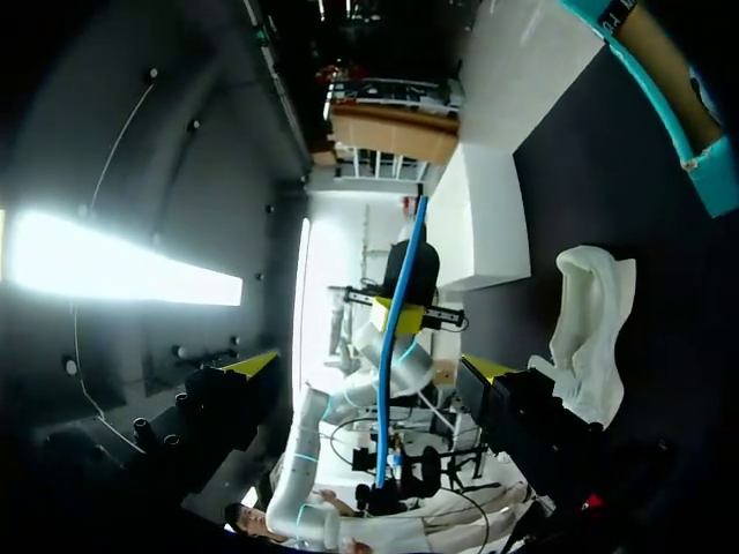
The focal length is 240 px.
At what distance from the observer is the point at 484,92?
1834mm

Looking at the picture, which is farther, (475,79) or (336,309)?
(475,79)

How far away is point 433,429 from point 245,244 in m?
4.018

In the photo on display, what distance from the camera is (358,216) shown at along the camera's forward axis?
508.9 cm

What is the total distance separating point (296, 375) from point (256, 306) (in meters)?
1.650

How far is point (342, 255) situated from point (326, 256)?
0.340m

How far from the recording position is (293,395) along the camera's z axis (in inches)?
182.18

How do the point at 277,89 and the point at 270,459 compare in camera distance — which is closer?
the point at 277,89

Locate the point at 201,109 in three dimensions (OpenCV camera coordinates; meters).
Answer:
(-2.150, -2.073, 2.037)

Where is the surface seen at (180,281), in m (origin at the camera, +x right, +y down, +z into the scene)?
(-1.400, 0.070, 1.414)

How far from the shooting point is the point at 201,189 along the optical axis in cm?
254.2

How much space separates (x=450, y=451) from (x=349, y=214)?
181.55 inches

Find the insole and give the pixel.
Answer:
(596, 356)

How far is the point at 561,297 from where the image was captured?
0.329m

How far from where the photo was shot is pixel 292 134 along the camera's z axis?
12.427ft

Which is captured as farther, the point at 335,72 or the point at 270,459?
the point at 270,459

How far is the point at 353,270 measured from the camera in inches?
194.82

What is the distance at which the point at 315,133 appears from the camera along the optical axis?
4380mm
